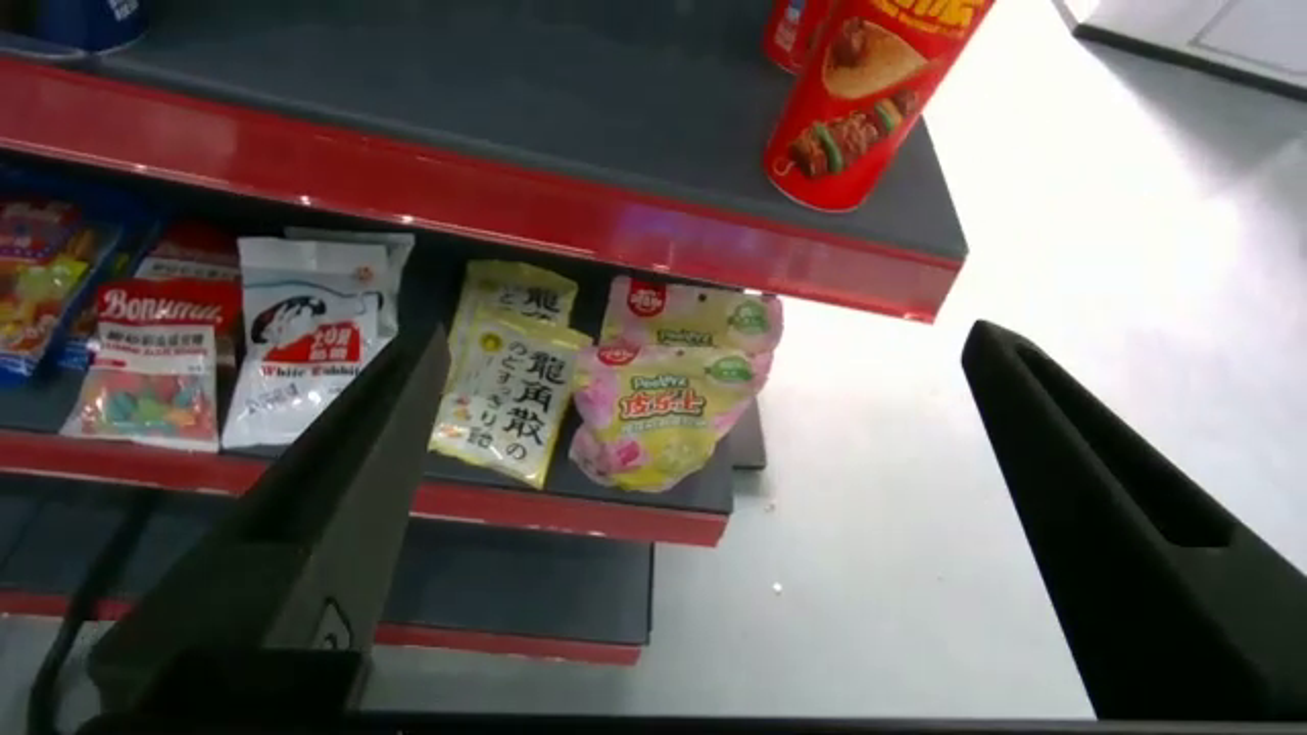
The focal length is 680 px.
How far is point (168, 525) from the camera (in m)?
0.953
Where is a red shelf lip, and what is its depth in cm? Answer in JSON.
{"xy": [84, 119], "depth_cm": 30.8}
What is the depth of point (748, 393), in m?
0.622
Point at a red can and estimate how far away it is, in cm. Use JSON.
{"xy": [891, 41], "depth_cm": 29.9}
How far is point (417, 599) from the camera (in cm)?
97.5
